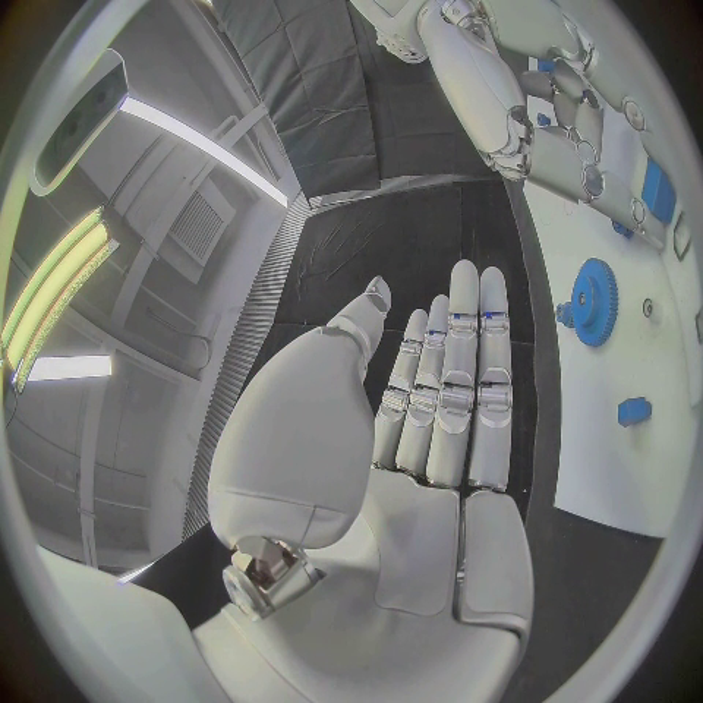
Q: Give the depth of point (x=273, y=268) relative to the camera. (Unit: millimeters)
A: 1418 millimeters
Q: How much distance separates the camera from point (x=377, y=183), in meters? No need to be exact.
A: 1.04 meters
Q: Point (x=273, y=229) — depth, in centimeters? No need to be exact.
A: 173 centimeters
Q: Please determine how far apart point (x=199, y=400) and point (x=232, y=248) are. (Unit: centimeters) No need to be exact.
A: 115 centimeters
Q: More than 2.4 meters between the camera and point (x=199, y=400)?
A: No
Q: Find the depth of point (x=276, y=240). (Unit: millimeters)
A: 1573 millimeters
